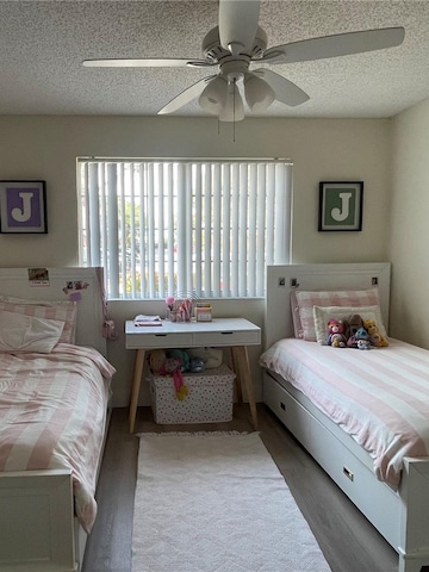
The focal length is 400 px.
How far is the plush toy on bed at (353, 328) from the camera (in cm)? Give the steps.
Edge pixels: (355, 314), (355, 347)
Real span ≈ 24.6 cm
Apparent span = 347 - 314 = 33 px
Distance = focal length * real span / apparent span = 400 * 24.6 / 33 = 298.2 cm
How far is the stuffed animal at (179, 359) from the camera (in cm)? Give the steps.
Edge pixels: (166, 358), (190, 358)
Real span ≈ 18.4 cm
Apparent span = 190 - 166 = 24 px
Distance = focal length * real span / apparent span = 400 * 18.4 / 24 = 306.7 cm
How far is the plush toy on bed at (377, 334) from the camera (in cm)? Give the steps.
Edge pixels: (370, 319), (381, 347)
Real span ≈ 22.0 cm
Apparent span = sqrt((381 - 370)^2 + (347 - 319)^2) = 30 px
Distance = focal length * real span / apparent span = 400 * 22.0 / 30 = 293.3 cm
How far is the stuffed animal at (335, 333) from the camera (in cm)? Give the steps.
Edge pixels: (336, 319), (336, 347)
Real span ≈ 20.5 cm
Apparent span = 347 - 319 = 28 px
Distance = focal length * real span / apparent span = 400 * 20.5 / 28 = 292.9 cm
